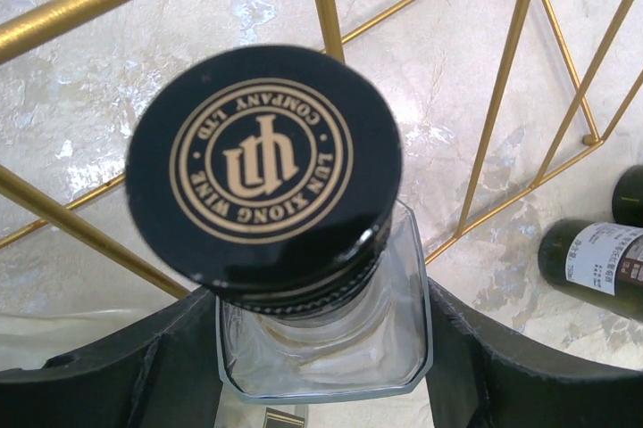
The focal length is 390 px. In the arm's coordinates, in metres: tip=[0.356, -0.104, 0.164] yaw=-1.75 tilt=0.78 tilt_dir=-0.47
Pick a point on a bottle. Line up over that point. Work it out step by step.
Bottle: at (638, 271)
Where the gripper would land: (325, 280)
Offset right in the picture ≈ 0.247 m
Offset up in the picture ≈ -0.026 m, after correcting for the viewing angle (in raw pixels, the point is above the landing spot)
Picture right, in the arm's axes = (cos(yaw), sin(yaw)) = (cos(-1.75), sin(-1.75)) = (-0.178, -0.984)
Picture up, in the arm's axes = (-sin(yaw), cos(yaw)) = (0.984, -0.178)
Move = offset right * picture right + offset up * picture up = 0.247 * (-0.178, -0.984) + (-0.026) * (0.984, -0.178) = (-0.070, -0.238) m
New position = tip + move = (0.356, -0.104) + (-0.070, -0.238) = (0.286, -0.342) m
Length of the move = sqrt((-0.070)^2 + (-0.238)^2) = 0.248 m
Lined up before moving (within 0.02 m)? 0.248 >= 0.02, so no
